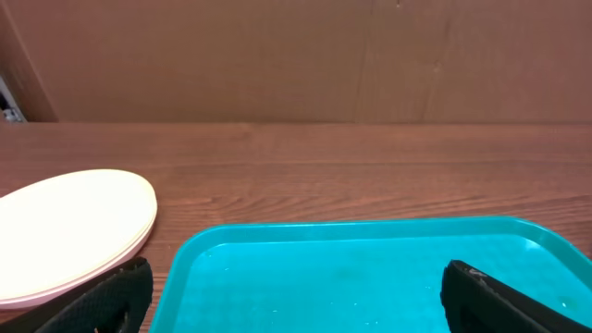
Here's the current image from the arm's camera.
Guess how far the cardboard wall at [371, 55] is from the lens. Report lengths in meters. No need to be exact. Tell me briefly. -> The cardboard wall at [371, 55] sits 0.56 m from the camera.
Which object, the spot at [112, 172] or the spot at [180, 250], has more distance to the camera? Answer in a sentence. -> Of the spot at [112, 172] and the spot at [180, 250], the one sitting further away is the spot at [112, 172].
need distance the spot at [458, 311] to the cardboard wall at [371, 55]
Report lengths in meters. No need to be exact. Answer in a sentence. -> The actual distance between the spot at [458, 311] and the cardboard wall at [371, 55] is close to 0.54 m.
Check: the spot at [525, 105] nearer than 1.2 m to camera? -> yes
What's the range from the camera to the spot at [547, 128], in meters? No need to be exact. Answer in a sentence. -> In camera coordinates, the spot at [547, 128] has a depth of 0.63 m.
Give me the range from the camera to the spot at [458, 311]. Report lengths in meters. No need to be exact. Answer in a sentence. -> From where the picture was taken, the spot at [458, 311] is about 0.09 m away.
